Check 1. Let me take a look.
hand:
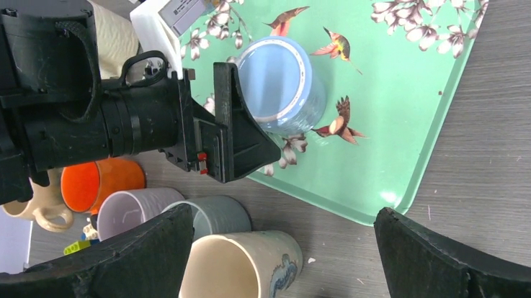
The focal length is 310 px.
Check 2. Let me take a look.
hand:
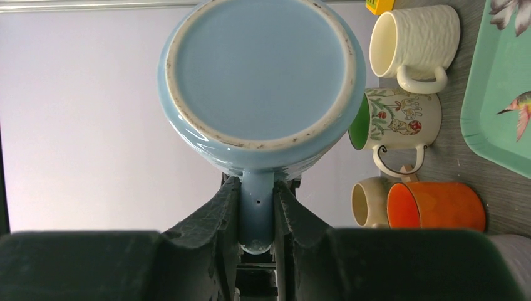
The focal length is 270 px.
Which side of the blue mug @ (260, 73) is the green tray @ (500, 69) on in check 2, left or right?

Right

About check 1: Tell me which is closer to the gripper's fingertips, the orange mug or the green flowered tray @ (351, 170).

The green flowered tray

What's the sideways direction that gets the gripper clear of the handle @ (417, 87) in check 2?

Left

